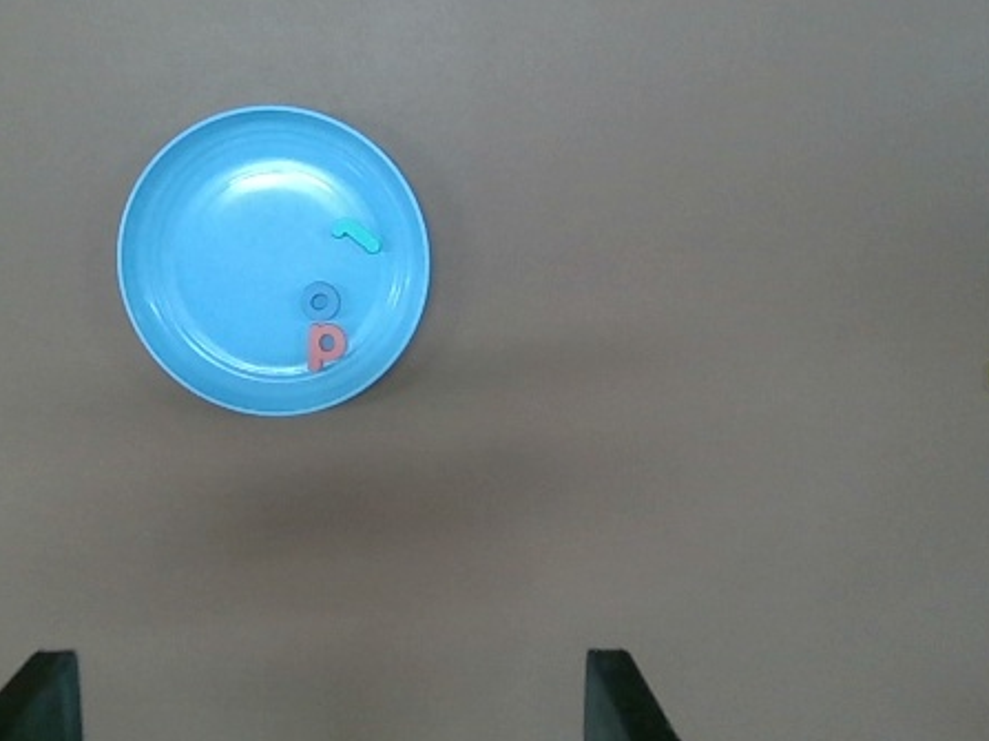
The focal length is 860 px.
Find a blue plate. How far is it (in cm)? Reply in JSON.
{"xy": [273, 239], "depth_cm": 56.1}
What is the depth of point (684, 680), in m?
0.63
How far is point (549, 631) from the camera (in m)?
0.62
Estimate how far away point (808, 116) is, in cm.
56.1
